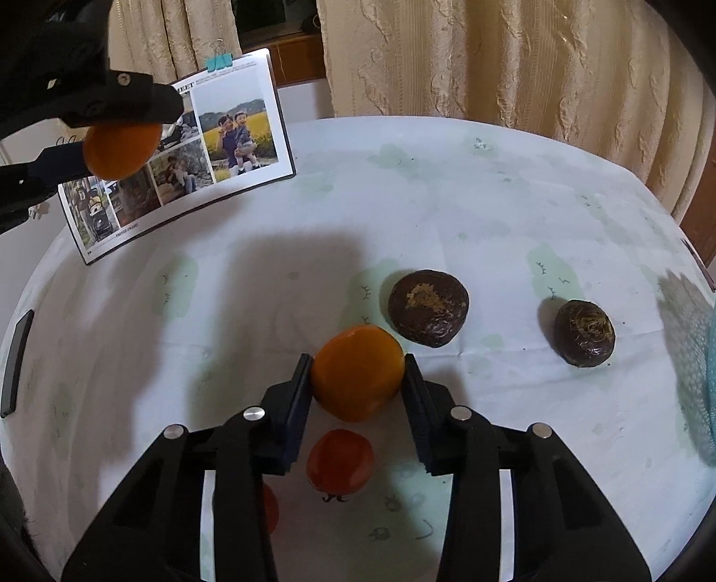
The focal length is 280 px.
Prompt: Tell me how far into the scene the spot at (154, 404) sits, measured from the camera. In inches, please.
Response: 4.8in

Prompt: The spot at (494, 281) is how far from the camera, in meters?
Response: 0.156m

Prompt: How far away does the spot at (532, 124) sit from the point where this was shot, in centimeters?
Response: 44.4cm

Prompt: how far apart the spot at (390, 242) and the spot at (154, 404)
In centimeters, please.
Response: 18.5cm

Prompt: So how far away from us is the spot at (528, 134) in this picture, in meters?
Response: 0.275m

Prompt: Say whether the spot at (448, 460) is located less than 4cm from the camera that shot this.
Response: no

